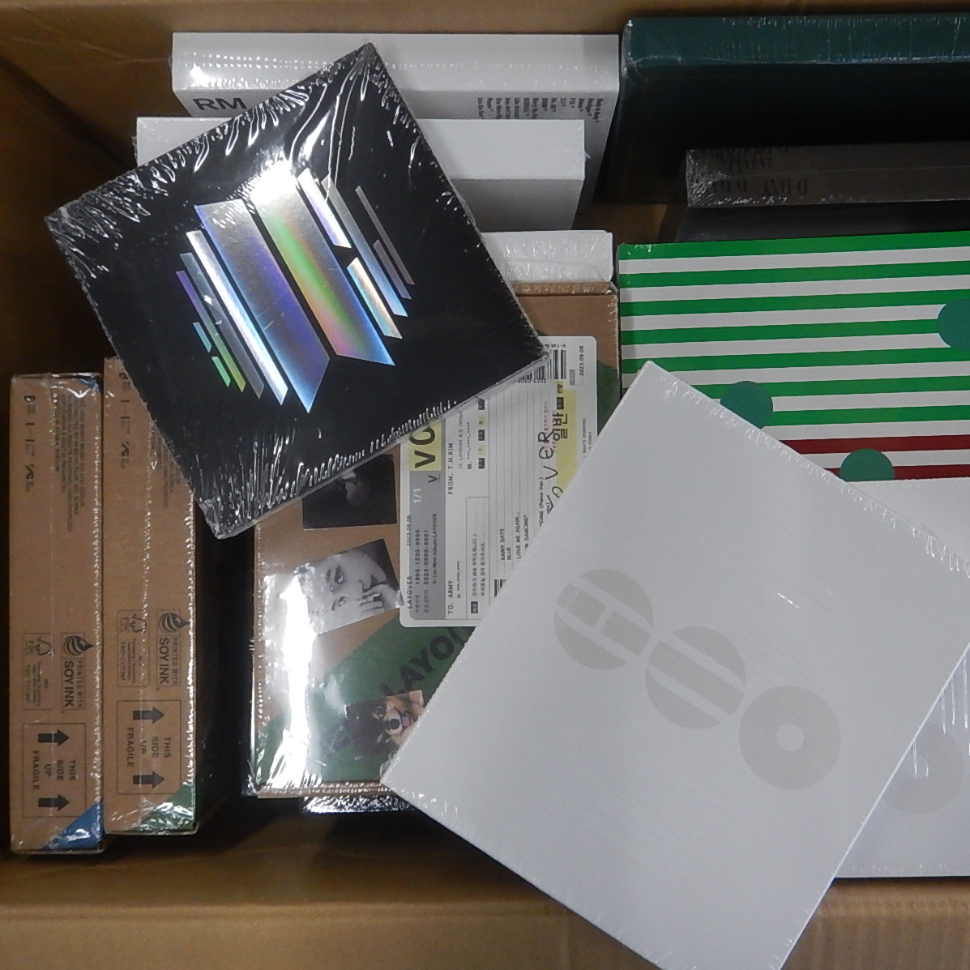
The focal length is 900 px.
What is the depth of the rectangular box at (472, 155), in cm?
47.7
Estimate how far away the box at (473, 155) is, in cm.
47.7
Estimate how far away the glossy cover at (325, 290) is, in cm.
36.3
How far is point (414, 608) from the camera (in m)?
0.38
